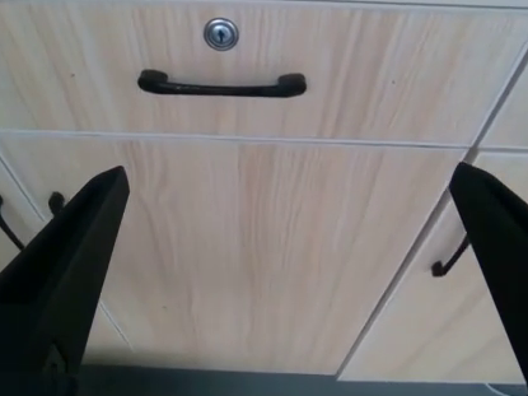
How wide must the gripper open to fit around the round lock? Give it in centimeters. Leave out the unit.
2.0
